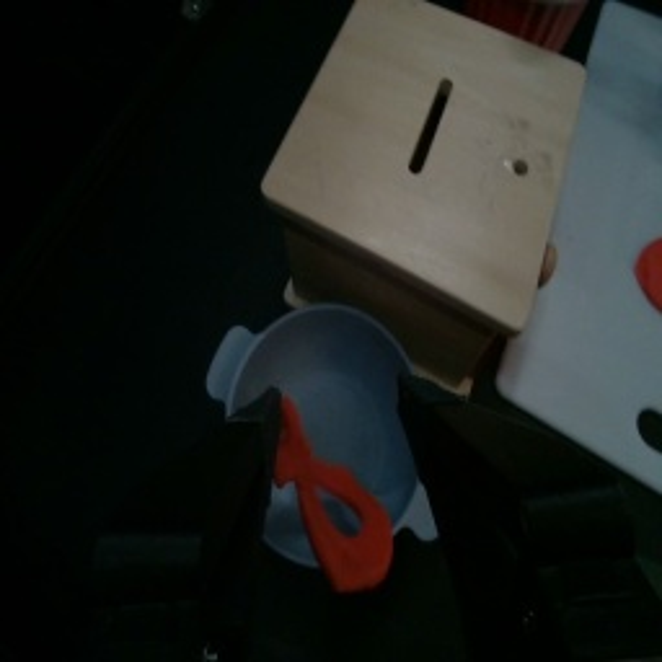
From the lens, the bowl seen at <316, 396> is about 31 cm away.
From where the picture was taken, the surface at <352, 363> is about 30 cm away.
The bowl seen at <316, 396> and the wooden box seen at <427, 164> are 16 cm apart.
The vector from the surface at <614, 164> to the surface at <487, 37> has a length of 24 cm.
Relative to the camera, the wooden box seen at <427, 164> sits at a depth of 20 cm.
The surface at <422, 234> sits 19 cm from the camera.
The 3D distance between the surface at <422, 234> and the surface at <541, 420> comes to 18 cm.
